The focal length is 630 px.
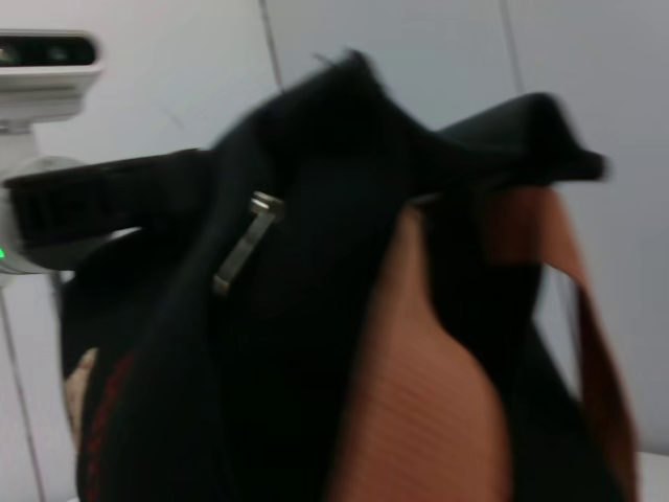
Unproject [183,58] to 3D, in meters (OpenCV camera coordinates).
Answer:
(-0.201, -0.247, 0.811)

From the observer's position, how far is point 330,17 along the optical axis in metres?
0.773

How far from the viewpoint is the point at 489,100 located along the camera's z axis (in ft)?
2.081

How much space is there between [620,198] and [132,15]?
0.599 metres

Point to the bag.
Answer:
(313, 345)

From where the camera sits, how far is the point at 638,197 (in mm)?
534

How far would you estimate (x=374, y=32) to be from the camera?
729mm

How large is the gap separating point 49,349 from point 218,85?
0.387 m

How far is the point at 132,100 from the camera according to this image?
77.9 cm

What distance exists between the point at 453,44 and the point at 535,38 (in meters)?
0.108

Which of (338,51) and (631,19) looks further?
(338,51)

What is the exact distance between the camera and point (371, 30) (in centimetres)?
73.3

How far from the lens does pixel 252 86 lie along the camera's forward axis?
0.855m

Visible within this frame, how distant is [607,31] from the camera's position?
0.518 meters

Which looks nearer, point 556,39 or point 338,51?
point 556,39

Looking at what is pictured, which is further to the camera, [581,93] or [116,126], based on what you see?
[116,126]

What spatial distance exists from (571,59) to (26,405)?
662 mm

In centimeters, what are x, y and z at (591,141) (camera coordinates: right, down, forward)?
(21.6, -9.6, 55.2)
